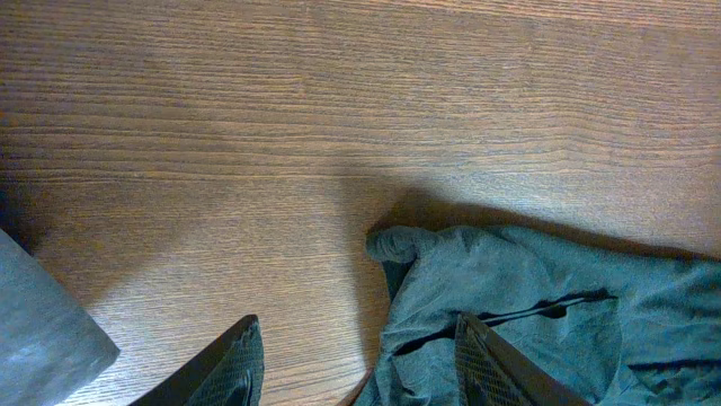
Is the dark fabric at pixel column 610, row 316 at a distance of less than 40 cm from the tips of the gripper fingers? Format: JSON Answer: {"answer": true}
